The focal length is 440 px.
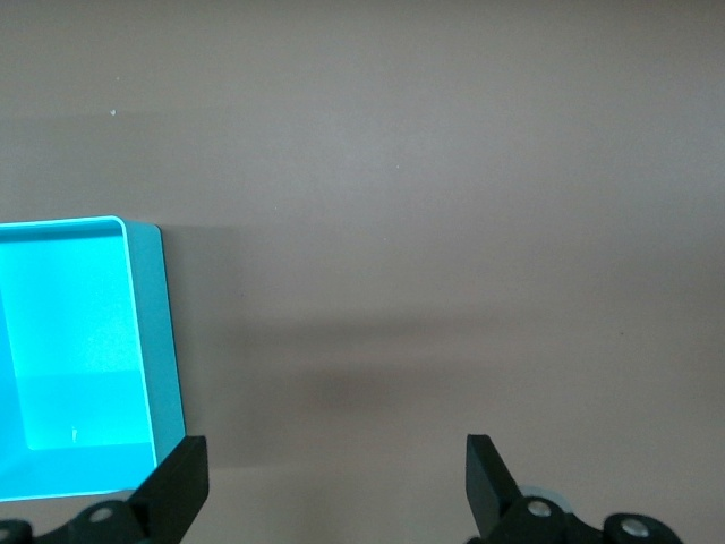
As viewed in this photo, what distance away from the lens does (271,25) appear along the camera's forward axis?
0.535 meters

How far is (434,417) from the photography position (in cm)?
60.7

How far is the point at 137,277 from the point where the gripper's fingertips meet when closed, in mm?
415

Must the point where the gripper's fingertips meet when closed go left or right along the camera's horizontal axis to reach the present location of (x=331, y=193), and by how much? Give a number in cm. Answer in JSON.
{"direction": "left", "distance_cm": 3.4}

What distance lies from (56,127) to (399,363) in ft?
1.760

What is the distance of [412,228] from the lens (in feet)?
1.872

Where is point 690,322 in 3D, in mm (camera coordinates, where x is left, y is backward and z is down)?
(-439, -589, 62)

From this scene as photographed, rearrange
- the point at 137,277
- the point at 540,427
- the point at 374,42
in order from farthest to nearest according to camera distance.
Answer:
1. the point at 540,427
2. the point at 374,42
3. the point at 137,277

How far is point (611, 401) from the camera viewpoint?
604 mm

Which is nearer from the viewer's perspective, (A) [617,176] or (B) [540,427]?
(A) [617,176]

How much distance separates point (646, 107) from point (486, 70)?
0.209 meters

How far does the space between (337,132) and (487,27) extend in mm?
225

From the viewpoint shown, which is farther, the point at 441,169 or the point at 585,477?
the point at 585,477

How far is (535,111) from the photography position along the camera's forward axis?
550 mm

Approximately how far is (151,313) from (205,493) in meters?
0.427

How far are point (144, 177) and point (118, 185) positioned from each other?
0.118ft

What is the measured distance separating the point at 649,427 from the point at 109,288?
2.509 ft

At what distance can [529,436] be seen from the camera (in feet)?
2.005

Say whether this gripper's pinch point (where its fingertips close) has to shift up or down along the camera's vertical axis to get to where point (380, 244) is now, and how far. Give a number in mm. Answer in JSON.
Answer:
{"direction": "up", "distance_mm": 105}

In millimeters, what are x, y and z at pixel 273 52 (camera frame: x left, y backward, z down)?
(114, -540, -277)

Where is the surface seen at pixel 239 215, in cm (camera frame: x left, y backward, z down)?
(16.4, -56.8, -7.9)

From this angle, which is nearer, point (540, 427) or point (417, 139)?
point (417, 139)

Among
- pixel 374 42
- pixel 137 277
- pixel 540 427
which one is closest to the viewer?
pixel 137 277

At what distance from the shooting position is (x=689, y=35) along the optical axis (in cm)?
53.8

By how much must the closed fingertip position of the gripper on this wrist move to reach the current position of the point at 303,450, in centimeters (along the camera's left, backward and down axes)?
(7.8, -44.9, 18.1)

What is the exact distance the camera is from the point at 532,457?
2.018 ft

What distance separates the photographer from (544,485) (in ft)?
2.039
